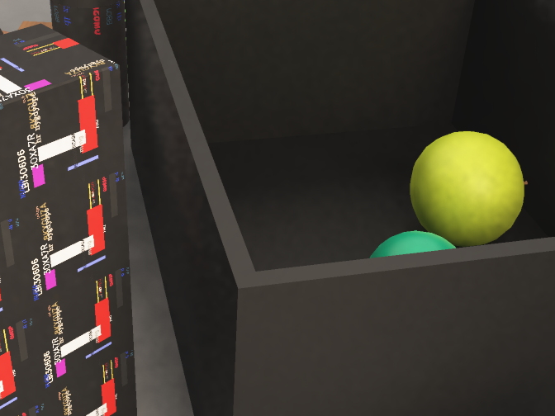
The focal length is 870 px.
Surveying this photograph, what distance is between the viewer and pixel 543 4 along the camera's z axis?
2.083 feet

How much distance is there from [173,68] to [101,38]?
9.81 inches

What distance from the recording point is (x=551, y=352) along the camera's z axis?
1.302ft

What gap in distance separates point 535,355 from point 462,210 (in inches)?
8.26

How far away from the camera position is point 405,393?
1.271 feet

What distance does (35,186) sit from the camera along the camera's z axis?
0.363 m

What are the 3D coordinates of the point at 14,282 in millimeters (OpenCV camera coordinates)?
(-114, 32, 377)

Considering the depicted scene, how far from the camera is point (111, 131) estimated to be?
382 mm

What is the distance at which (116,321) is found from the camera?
44.0cm

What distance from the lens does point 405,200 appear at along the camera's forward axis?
0.691 m

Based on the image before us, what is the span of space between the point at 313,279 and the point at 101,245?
12.1 centimetres

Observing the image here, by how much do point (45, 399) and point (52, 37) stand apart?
175 mm

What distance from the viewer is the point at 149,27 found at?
527 millimetres

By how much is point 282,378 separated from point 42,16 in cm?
71.2

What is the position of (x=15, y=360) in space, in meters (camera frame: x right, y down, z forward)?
(-0.120, 0.070, 0.398)

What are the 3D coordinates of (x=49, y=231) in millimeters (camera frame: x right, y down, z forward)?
(-99, 10, 380)

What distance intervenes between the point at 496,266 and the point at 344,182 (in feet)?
1.164

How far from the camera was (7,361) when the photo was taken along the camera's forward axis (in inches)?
15.54
